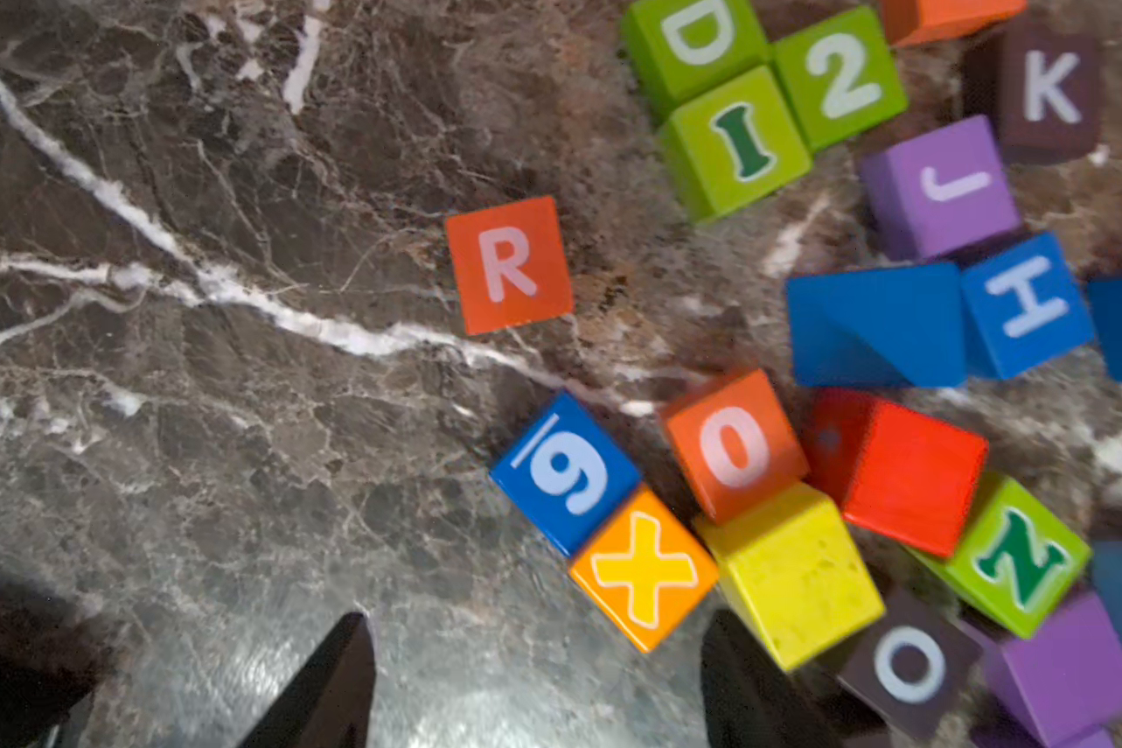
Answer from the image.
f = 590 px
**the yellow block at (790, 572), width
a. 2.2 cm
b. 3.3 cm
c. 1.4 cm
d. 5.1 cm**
b

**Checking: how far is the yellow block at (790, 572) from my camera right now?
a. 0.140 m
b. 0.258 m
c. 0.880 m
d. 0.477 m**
a

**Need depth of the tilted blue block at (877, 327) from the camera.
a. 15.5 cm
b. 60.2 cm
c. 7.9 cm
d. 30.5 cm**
a

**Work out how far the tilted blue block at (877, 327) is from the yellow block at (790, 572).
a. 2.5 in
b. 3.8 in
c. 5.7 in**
a

